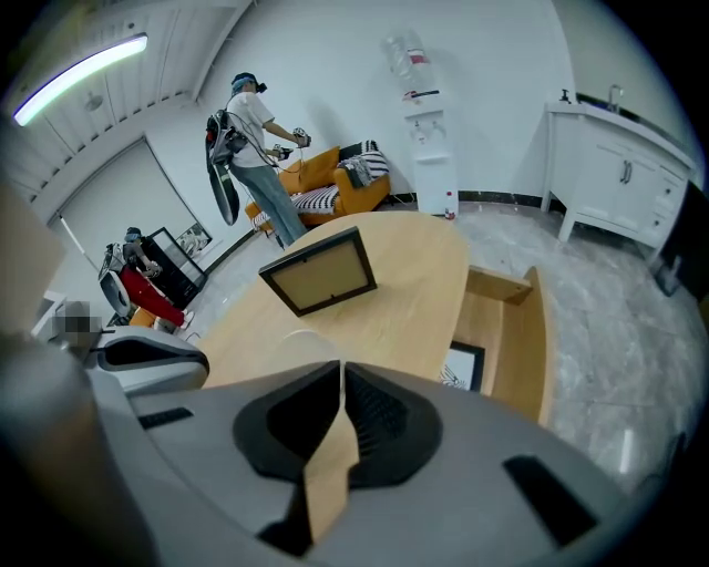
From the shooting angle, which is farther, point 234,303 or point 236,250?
point 236,250

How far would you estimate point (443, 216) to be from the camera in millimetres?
1108

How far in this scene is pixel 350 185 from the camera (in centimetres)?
101.9

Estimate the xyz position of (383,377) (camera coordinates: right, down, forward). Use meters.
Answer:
(0.022, 0.054, 0.087)

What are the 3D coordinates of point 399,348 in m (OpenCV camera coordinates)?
(0.069, 0.082, 0.196)

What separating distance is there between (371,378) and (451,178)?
1.29 meters

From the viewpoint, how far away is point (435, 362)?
6.58 inches

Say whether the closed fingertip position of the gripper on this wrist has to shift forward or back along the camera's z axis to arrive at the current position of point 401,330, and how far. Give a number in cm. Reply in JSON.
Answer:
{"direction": "forward", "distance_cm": 10.5}

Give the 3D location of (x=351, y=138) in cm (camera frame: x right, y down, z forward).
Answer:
(6.9, -133.3, 126.8)

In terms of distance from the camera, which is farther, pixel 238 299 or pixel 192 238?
pixel 192 238

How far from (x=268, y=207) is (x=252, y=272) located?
0.77 metres

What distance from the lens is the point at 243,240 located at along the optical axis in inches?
106.17

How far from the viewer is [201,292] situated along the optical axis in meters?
1.93

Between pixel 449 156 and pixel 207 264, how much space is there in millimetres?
3283

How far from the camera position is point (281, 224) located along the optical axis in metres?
1.34

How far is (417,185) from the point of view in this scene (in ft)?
3.45

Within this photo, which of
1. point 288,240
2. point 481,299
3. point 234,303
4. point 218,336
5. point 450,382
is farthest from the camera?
point 288,240

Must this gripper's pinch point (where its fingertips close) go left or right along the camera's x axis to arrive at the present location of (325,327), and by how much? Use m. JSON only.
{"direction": "left", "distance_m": 0.023}

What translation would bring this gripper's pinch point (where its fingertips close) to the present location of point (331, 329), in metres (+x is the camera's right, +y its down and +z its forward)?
(-0.012, 0.019, 0.146)

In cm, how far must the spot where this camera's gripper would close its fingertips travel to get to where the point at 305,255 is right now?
15.0

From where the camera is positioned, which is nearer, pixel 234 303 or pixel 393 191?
pixel 234 303

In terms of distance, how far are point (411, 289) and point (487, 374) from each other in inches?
7.94

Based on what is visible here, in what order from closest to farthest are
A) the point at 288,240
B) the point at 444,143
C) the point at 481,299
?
the point at 481,299
the point at 444,143
the point at 288,240

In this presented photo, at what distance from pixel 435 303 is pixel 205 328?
1.80 meters

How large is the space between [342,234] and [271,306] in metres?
0.23

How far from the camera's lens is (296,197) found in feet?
5.29

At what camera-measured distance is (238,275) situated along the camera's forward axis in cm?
175.9
